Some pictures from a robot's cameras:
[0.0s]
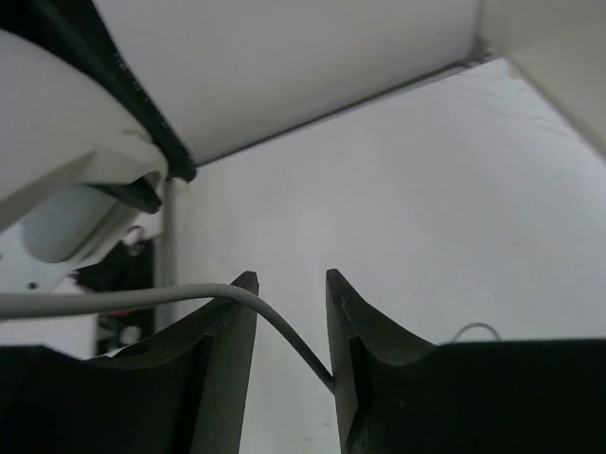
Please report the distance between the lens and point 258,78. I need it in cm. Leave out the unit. 73.4
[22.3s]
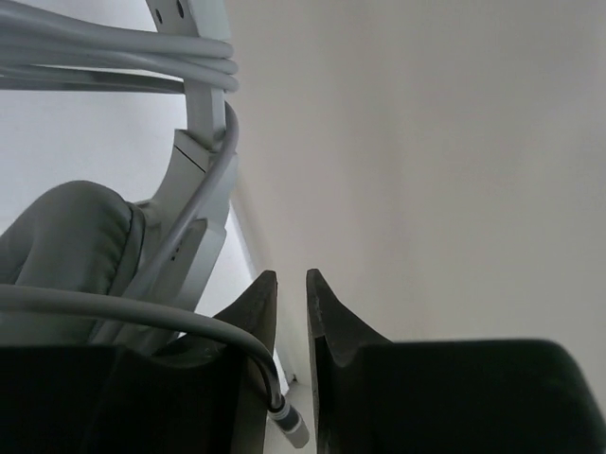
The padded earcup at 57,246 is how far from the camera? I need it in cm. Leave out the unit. 10.6
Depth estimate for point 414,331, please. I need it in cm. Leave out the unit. 59.2
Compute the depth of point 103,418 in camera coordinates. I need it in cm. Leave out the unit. 3.0
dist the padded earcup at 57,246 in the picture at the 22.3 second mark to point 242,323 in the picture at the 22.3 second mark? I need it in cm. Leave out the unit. 6.0
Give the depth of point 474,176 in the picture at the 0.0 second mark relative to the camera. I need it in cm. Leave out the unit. 57.9
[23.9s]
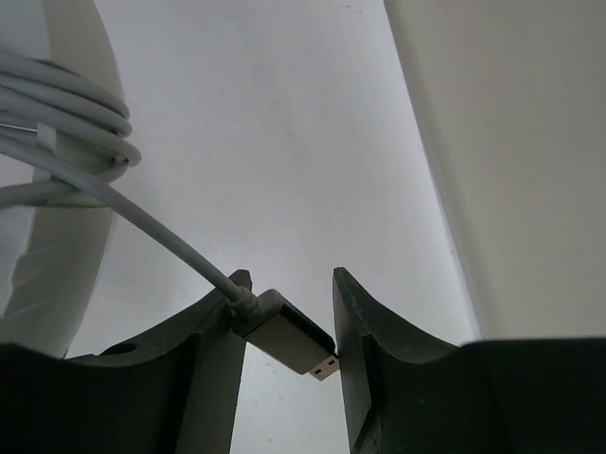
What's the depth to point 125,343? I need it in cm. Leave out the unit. 8.0
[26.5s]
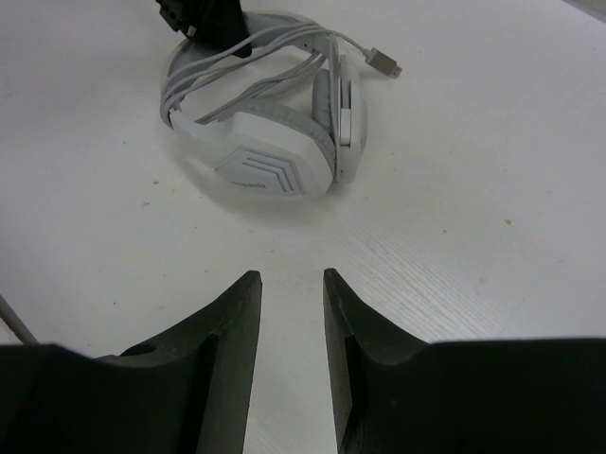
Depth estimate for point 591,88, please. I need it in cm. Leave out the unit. 41.4
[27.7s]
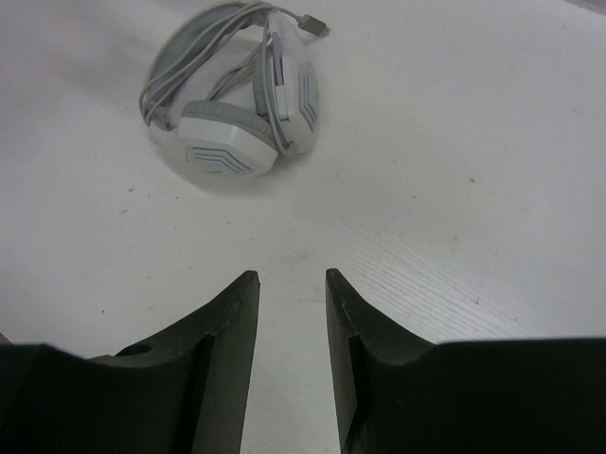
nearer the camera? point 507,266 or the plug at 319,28 point 507,266
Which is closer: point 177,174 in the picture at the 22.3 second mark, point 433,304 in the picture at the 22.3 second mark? point 177,174 in the picture at the 22.3 second mark
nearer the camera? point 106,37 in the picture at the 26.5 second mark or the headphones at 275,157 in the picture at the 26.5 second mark headphones at 275,157 in the picture at the 26.5 second mark
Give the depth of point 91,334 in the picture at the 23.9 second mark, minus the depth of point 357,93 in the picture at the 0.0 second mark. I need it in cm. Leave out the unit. -44.1
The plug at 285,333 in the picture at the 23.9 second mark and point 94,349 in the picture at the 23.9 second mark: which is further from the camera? point 94,349 in the picture at the 23.9 second mark
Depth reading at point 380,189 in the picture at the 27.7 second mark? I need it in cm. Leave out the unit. 41.0
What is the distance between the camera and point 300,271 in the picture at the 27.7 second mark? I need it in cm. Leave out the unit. 39.3
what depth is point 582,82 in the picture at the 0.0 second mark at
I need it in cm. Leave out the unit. 57.2
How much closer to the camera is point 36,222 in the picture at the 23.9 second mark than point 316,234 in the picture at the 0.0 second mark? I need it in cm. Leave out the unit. 53.2
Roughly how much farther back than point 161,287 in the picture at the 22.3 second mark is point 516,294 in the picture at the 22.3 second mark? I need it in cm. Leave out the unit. 37.0
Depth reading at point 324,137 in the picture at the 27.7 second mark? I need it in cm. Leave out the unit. 43.5
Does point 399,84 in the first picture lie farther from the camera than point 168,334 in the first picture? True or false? True
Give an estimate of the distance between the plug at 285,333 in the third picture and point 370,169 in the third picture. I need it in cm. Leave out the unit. 42.0
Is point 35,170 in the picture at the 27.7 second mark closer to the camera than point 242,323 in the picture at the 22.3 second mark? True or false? False
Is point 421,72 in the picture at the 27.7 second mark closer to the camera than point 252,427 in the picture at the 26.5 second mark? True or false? False
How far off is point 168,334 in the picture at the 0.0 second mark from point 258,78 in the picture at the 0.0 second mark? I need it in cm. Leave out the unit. 72.7
